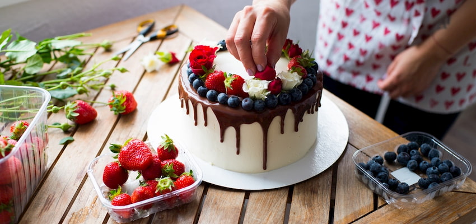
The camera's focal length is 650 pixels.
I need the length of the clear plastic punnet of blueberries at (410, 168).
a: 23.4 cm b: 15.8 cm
b
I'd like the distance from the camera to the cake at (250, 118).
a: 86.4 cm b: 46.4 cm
a
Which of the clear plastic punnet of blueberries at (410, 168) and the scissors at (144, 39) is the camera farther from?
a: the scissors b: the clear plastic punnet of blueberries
a
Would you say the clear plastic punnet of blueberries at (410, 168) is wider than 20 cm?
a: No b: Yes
a
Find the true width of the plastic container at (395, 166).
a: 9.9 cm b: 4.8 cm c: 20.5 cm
a
